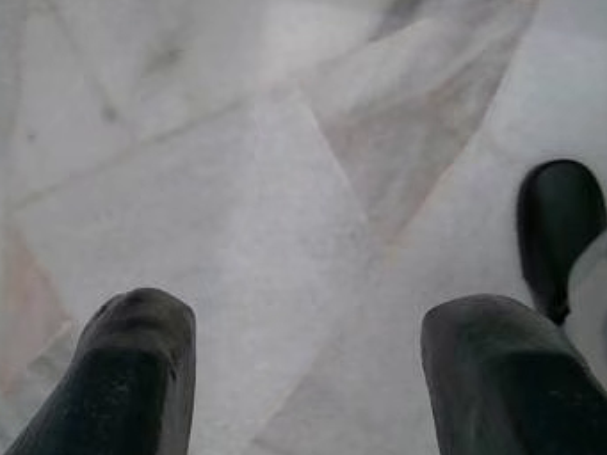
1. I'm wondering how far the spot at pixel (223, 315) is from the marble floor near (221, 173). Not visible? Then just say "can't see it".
I'd say 12.9 cm.
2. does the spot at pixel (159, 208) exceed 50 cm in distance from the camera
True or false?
True
